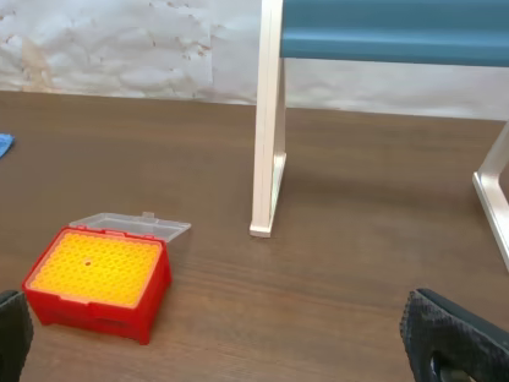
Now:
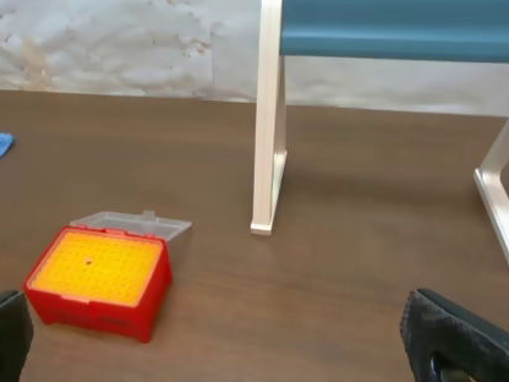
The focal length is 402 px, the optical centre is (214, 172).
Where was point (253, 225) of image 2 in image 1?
[253, 227]
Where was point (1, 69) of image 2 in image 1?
[2, 70]
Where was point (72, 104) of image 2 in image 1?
[72, 105]
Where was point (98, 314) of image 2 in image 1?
[97, 315]
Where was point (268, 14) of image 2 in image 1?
[269, 16]
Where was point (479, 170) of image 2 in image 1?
[477, 174]
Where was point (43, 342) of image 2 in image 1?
[41, 343]
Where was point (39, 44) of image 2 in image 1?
[40, 45]
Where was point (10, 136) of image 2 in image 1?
[10, 137]
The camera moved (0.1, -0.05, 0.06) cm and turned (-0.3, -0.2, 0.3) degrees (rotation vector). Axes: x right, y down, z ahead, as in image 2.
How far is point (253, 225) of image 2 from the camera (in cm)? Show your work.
Same point in image 1: (253, 227)
Lens distortion: small
With the camera's turn undone = (253, 227) rotated by (0.3, 0.2, -0.3) degrees = (255, 225)
Shift in x = 255 − 253 = 2 px, too small to triangulate
Depth by eye ≈ 49.5 cm
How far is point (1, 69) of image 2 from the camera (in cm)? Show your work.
Same point in image 1: (2, 70)
Lens distortion: small
With the camera's turn undone = (2, 70) rotated by (0.3, 0.2, -0.3) degrees = (3, 69)
Shift in x = 3 − 1 = 2 px, too small to triangulate
Depth by eye ≈ 88.1 cm
